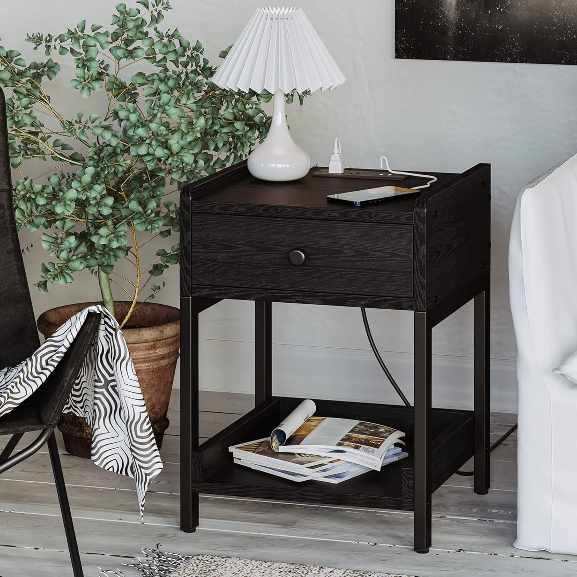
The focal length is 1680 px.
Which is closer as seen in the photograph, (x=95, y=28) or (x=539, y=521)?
(x=539, y=521)

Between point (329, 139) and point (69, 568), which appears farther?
point (329, 139)

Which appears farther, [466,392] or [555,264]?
[466,392]

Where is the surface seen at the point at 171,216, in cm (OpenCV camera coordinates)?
(-28, -17, 407)

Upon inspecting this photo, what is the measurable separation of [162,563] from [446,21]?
5.66ft

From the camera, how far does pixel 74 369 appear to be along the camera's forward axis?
278 centimetres

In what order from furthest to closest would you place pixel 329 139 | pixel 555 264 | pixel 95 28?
pixel 329 139
pixel 95 28
pixel 555 264

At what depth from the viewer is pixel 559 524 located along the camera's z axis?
3.15 meters

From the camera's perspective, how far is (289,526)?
136 inches

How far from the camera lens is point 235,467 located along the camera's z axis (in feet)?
11.6

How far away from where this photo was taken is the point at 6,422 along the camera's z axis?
110 inches

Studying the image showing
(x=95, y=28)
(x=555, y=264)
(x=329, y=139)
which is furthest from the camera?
(x=329, y=139)

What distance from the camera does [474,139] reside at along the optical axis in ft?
14.4

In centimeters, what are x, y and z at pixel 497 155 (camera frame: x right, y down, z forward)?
(55, -35, 437)

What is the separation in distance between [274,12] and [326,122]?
1116 mm

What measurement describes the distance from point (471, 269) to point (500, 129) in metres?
0.94

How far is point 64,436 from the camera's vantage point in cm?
420

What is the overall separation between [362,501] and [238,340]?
5.52 ft

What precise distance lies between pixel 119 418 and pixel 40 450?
1.21m

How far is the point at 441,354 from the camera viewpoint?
4.60 m

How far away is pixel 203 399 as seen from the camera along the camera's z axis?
4.84 m

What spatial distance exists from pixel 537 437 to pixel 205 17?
195cm

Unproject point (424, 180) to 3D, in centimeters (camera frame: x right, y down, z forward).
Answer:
(29, -23, 360)
